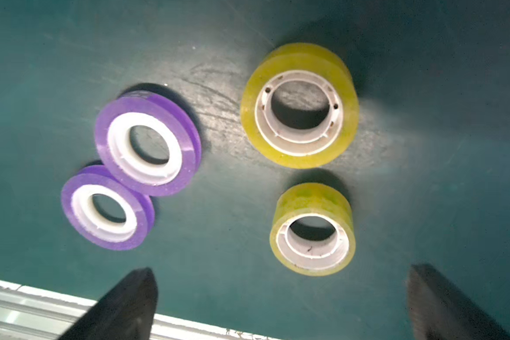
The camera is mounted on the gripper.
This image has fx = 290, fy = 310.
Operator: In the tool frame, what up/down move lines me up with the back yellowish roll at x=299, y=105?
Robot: Up by 1.4 inches
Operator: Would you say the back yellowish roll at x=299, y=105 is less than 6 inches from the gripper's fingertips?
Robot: Yes
